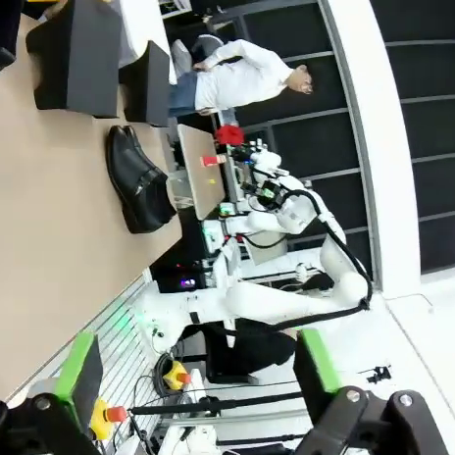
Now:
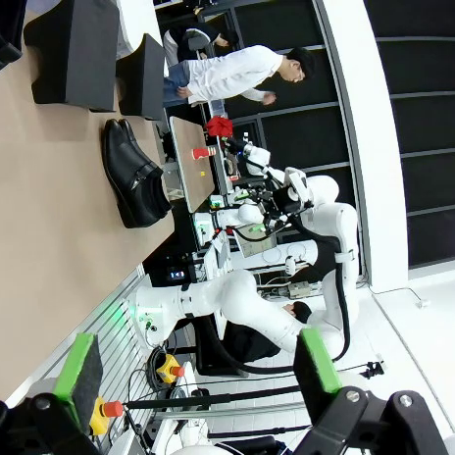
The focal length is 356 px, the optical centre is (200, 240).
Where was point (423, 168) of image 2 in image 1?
[433, 172]
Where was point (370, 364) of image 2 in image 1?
[377, 368]
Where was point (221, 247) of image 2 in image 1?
[231, 255]
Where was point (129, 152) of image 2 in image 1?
[134, 158]
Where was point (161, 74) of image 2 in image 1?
[166, 81]
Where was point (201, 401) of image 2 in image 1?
[208, 407]
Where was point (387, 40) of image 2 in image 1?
[396, 45]
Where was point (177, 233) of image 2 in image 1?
[186, 240]
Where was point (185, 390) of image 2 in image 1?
[193, 397]
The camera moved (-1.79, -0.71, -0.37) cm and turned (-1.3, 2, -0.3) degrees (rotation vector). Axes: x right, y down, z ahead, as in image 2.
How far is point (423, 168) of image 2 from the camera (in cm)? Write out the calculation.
Match in image 1: (433, 172)
Lens distortion: too large to triangulate
Depth ≈ 351.8 cm
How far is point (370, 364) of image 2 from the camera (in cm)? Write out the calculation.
Match in image 1: (377, 368)
Lens distortion: too large to triangulate
Depth ≈ 74.7 cm
